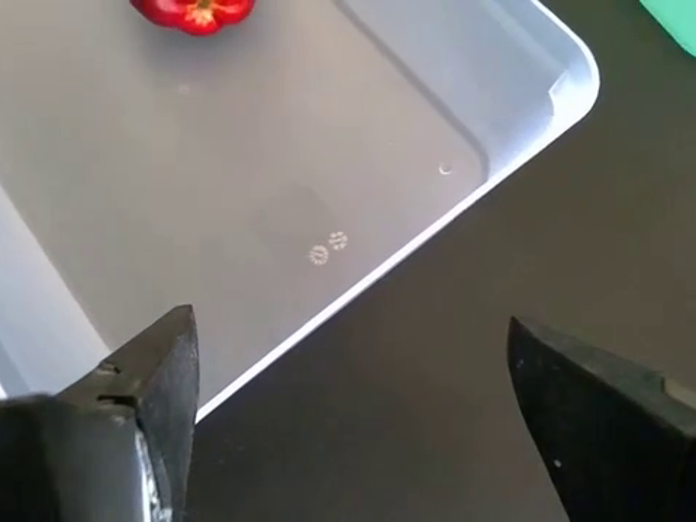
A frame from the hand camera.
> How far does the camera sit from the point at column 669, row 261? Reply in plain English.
The photo places the point at column 669, row 261 at a depth of 212 mm.
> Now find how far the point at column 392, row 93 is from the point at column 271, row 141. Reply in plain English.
The Euclidean distance from the point at column 271, row 141 to the point at column 392, row 93 measures 62 mm.
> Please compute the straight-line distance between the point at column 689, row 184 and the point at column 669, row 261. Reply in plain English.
The point at column 689, row 184 and the point at column 669, row 261 sit about 42 mm from each other.
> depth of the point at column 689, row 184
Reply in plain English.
From the viewpoint of this photo, the point at column 689, row 184 is 223 mm away.
